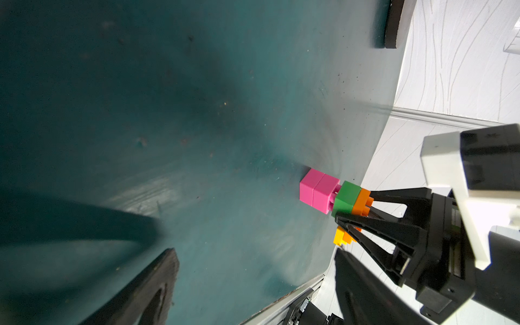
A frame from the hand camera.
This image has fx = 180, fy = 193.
**Question:** If the green brick near (349, 192) were moved across to the opposite side of the gripper, which way would it go in the image, left or right?
**Answer:** left

**Question:** The green brick near (349, 192) sits toward which compass direction, west or east, if this photo was taken with the camera level and looking south?
**Answer:** west

